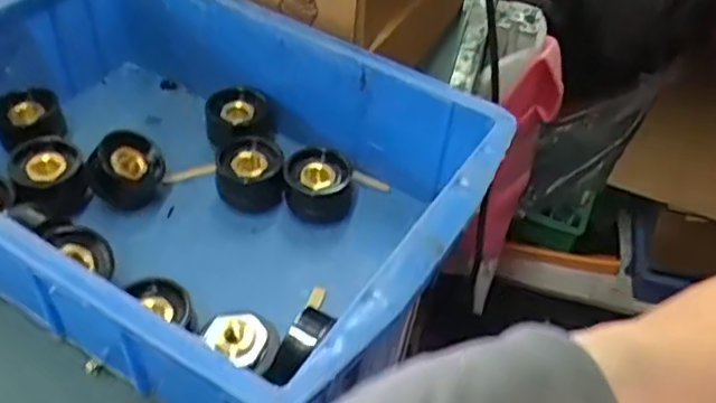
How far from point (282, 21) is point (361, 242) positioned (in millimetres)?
133

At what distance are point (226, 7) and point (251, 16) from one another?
0.060 feet

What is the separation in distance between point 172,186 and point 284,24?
0.377 feet

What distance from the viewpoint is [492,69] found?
606mm

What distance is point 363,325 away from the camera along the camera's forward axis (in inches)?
11.01

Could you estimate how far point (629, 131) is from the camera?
1.144 metres

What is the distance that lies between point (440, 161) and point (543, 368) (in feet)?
0.737

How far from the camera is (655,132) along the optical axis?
42.24 inches

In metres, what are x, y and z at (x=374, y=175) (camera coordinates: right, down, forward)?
(0.010, -0.016, 0.446)

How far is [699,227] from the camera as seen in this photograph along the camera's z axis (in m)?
1.099

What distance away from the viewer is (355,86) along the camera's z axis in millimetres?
412

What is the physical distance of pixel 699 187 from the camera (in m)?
1.066

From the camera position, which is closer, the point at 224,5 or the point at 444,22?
the point at 224,5

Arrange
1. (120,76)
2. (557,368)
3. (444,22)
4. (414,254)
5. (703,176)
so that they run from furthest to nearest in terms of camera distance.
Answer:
(703,176), (444,22), (120,76), (414,254), (557,368)

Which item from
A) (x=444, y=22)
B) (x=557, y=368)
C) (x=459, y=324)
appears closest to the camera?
(x=557, y=368)

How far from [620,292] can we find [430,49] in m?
0.751

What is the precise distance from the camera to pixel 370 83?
404mm

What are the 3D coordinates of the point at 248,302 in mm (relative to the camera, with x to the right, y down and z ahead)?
(-56, 52, 377)

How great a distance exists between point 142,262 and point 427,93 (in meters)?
0.174

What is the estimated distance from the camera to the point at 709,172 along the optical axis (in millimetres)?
1056

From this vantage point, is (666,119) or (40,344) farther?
(666,119)

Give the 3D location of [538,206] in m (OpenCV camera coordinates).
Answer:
(0.311, 0.009, 1.263)

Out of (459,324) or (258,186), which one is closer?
(258,186)
